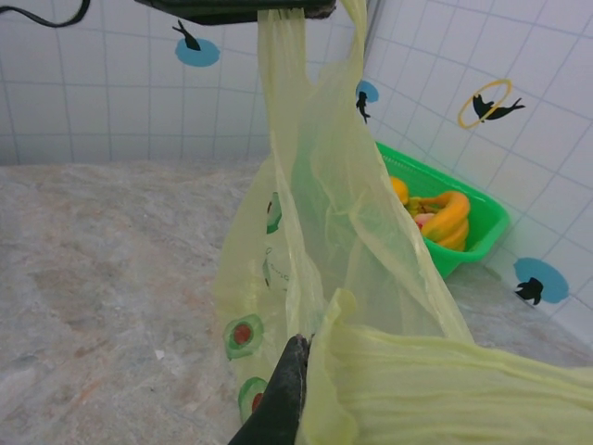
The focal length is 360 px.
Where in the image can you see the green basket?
(482, 227)

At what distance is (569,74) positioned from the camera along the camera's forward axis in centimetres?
53.1

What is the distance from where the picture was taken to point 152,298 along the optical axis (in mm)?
420

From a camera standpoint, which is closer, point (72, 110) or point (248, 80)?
point (72, 110)

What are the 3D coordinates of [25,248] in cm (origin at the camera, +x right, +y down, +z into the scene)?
(-33.5, 3.2, 43.7)

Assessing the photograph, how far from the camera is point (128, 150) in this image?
27.94 inches

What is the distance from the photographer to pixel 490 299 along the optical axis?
1.861 feet

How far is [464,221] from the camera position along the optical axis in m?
0.571

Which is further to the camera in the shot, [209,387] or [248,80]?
[248,80]

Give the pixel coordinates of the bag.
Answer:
[315,204]

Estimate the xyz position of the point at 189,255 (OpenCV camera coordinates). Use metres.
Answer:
(-0.151, 0.044, 0.496)

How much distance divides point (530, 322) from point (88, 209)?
26.83 inches

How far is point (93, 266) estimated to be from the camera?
440 mm

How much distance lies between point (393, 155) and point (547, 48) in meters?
0.296

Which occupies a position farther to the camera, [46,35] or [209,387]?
[46,35]

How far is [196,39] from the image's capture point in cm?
65.8

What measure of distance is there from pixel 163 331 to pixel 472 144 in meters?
0.604

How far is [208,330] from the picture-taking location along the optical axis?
403 mm

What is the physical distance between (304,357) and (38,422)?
0.331m
